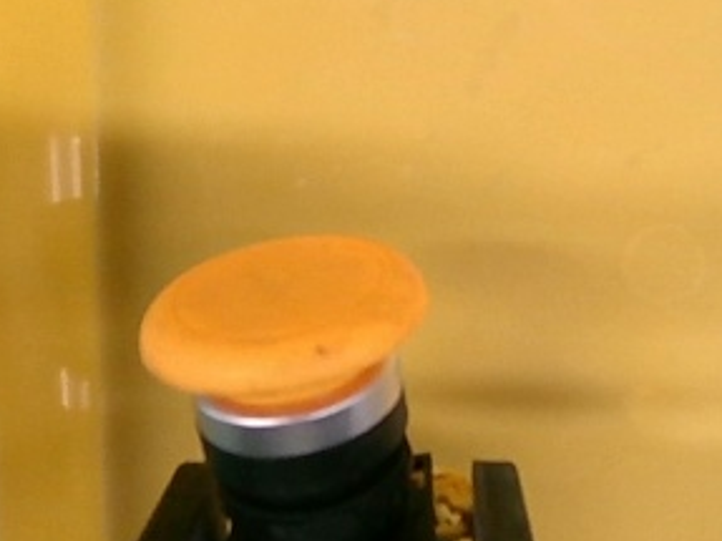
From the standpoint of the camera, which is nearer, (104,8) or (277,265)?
(277,265)

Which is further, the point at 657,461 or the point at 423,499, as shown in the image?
the point at 657,461

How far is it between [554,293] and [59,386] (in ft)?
0.32

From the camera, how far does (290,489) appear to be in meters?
0.14

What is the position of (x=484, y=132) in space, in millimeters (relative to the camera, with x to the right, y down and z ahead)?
(23, -26, 183)

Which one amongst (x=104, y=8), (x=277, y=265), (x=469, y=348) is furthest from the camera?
(x=469, y=348)

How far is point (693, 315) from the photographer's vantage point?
19.3 centimetres

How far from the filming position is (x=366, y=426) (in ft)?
0.44

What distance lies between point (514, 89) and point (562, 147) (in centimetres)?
1.5

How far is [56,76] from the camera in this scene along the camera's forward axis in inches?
6.61

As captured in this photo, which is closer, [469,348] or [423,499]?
[423,499]

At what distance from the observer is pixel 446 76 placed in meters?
0.18

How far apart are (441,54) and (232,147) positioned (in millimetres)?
44

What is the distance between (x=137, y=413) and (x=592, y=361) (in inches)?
3.67

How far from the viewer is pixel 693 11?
0.570 feet

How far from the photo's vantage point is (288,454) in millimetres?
133

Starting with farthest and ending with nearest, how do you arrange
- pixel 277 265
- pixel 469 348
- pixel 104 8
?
pixel 469 348, pixel 104 8, pixel 277 265

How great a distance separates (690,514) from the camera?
0.21 m

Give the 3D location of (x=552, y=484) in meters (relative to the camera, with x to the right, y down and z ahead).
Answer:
(0.040, 0.044, 0.206)

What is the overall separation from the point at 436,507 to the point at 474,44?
0.270 ft

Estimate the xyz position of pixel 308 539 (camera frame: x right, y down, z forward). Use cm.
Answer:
(-0.7, 3.7, 13.9)

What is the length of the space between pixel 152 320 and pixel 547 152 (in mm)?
84

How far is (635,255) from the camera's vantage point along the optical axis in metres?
0.19
